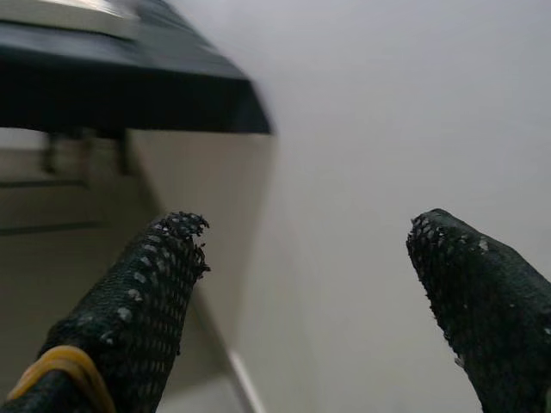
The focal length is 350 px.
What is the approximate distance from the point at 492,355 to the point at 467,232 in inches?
1.04

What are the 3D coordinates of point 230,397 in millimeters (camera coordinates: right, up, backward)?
(-122, -498, -906)

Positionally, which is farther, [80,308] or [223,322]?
[223,322]

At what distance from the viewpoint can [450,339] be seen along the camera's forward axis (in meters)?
0.087

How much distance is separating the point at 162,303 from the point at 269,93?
1.860 feet

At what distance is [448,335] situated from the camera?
0.285ft

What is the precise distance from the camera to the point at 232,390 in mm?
912

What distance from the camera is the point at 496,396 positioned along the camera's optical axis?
0.070 metres

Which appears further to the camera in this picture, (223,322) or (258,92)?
(223,322)

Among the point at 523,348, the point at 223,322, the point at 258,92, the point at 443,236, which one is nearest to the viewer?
the point at 523,348

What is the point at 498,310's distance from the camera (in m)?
0.067

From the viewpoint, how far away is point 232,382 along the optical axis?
0.865 meters

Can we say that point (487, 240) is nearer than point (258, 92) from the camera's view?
Yes

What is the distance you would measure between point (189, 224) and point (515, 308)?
0.071m

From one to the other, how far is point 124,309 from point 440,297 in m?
0.072

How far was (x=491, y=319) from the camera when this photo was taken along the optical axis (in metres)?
0.069

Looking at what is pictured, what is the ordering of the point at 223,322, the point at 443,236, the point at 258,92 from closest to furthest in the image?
the point at 443,236, the point at 258,92, the point at 223,322

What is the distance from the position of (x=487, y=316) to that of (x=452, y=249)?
16 mm

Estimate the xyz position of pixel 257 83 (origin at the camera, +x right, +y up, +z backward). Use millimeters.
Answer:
(-35, 215, -624)

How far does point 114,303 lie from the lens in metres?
0.062

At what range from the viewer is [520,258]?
0.074 metres

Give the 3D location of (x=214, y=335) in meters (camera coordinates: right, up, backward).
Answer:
(-0.159, -0.334, -0.895)
